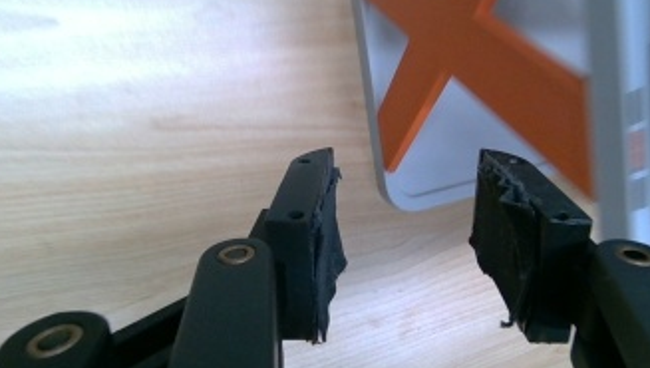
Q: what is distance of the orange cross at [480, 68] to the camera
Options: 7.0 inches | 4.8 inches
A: 7.0 inches
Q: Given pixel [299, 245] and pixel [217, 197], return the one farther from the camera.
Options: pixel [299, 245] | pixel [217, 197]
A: pixel [217, 197]
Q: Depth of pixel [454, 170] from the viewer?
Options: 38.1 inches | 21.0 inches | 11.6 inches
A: 11.6 inches
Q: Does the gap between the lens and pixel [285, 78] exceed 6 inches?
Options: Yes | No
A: Yes
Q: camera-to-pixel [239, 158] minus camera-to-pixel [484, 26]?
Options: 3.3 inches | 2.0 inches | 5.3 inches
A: 3.3 inches
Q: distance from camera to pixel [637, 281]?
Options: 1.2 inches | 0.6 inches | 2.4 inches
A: 2.4 inches
